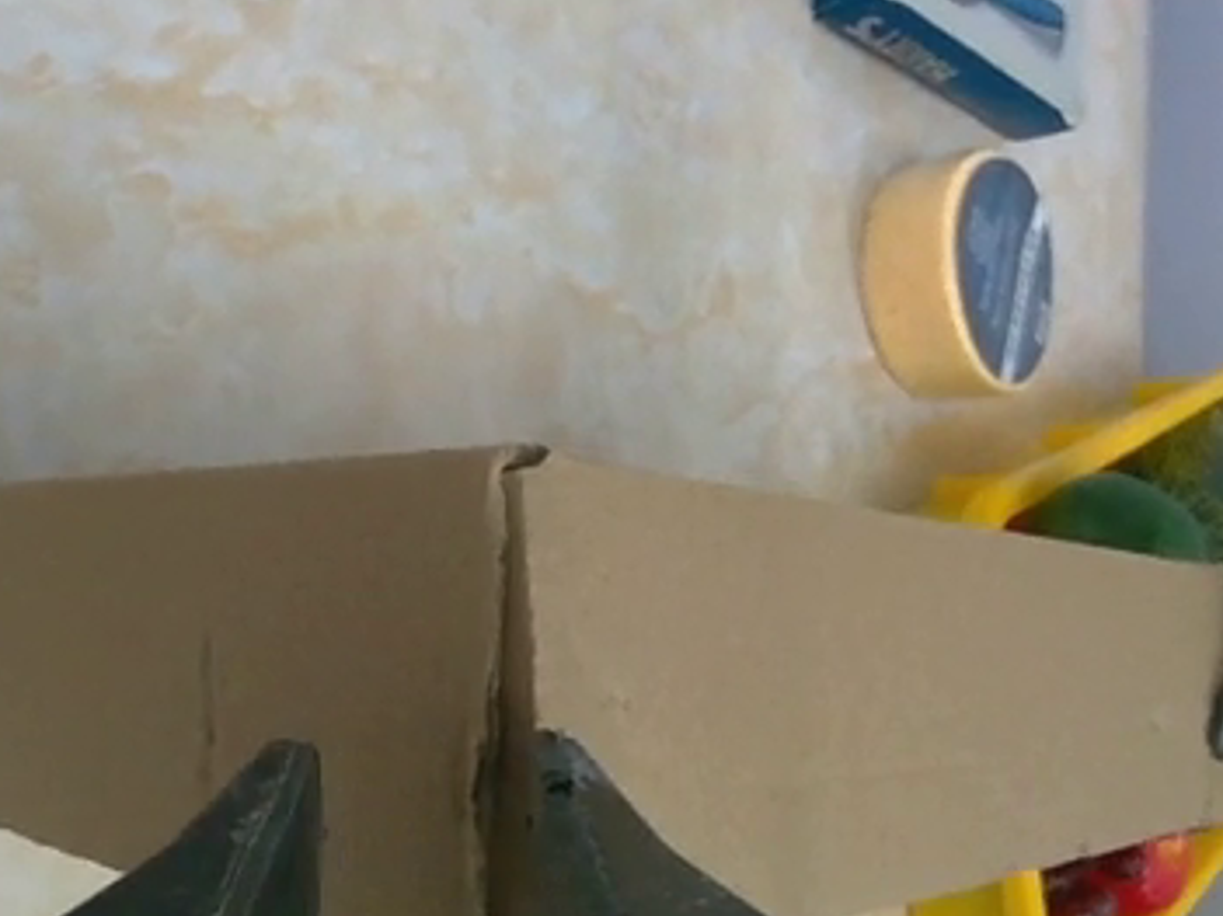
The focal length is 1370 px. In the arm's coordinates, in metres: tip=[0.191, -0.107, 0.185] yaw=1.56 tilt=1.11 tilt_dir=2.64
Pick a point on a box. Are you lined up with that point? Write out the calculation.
Box: pixel (869, 712)
Where the gripper would land if lowered vertically: (390, 766)
Gap right in the image ≈ 0.083 m
Gap up in the image ≈ 0.004 m
Image right, in the arm's axes = (cos(yaw), sin(yaw)) = (cos(1.56), sin(1.56)) = (0.011, 1.000)
Image up, in the arm's axes = (-sin(yaw), cos(yaw)) = (-1.000, 0.011)
Move = gap right × image right + gap up × image up = 0.083 × (0.011, 1.000) + 0.004 × (-1.000, 0.011) = (-0.003, 0.083) m
Target = tip + move = (0.191, -0.107) + (-0.003, 0.083) = (0.188, -0.024) m
Distance to move = √((-0.003)² + 0.083²) = 0.083 m
Lined up (within 0.02 m)? 0.083 ≥ 0.02, so no
